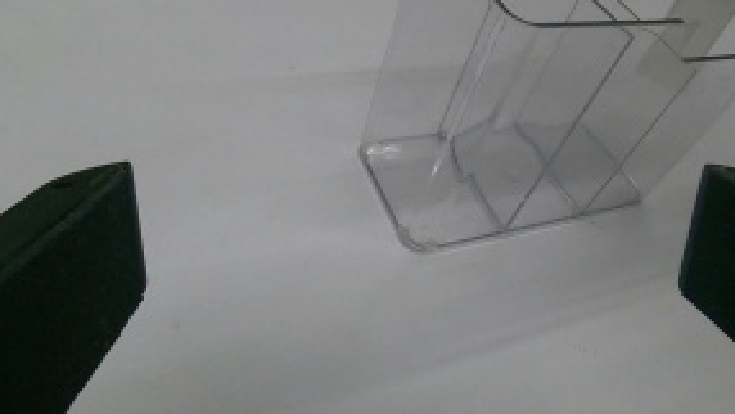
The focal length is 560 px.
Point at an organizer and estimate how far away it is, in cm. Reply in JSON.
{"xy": [546, 101], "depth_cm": 16.6}
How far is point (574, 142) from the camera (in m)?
0.19
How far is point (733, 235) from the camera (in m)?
0.09
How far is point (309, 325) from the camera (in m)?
0.18
